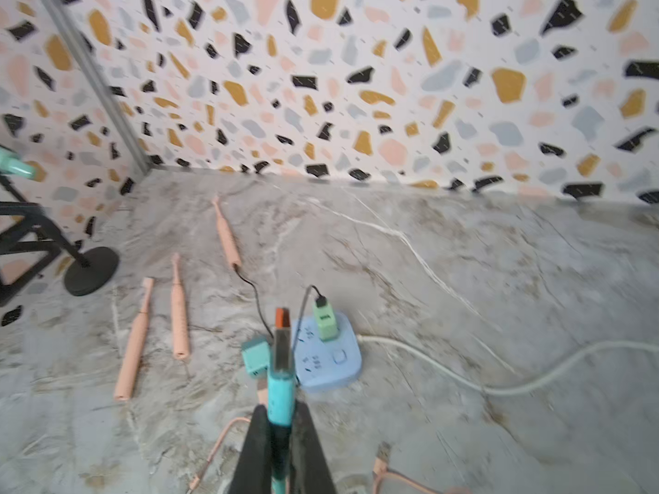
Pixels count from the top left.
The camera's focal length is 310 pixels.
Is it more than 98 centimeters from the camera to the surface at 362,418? nope
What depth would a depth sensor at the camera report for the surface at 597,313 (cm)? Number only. 48.9
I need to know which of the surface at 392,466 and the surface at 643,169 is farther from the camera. surface at 643,169
